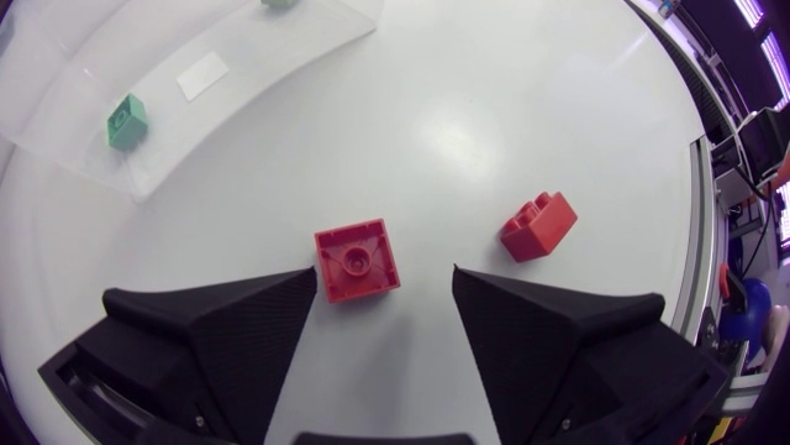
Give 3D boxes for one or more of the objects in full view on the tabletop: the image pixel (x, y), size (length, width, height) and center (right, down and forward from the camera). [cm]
1. red toy brick: [540, 225], [3.4, 2.6, 3.1], [7.6, 0.4, 14.2] cm

